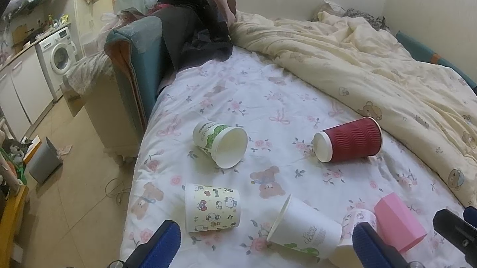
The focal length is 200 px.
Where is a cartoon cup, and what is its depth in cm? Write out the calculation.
Location: (212, 208)
Opposite edges: (212, 186), (212, 229)
Apparent size = 229 − 186 = 43 px
True size ≈ 5.6 cm
Depth = focal length × true size / apparent size = 200 × 5.6 / 43 = 26.0 cm
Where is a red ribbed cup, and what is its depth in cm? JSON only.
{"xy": [359, 138], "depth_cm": 36.5}
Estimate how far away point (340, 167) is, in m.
0.39
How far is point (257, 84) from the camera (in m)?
0.55
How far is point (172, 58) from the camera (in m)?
0.46
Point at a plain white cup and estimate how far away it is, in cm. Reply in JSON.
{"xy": [300, 227], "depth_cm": 23.0}
